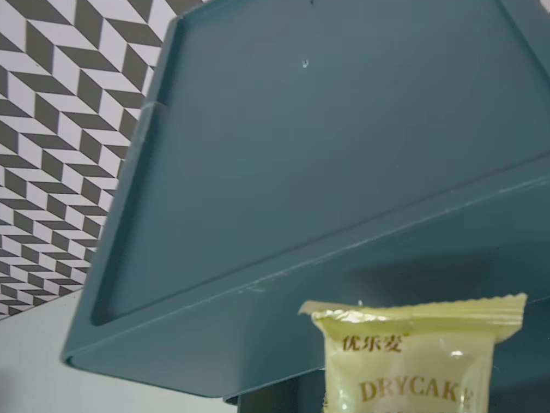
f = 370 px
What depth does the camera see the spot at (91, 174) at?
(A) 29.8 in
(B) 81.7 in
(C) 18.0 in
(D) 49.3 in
C
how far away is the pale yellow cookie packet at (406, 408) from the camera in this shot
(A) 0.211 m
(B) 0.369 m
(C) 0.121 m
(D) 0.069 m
D
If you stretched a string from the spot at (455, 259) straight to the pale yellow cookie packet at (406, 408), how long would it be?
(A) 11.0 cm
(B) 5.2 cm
B
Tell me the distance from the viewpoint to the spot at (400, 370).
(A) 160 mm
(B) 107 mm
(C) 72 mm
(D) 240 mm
C
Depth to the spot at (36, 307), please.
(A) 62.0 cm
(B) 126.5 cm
A
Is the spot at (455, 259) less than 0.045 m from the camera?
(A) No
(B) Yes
A
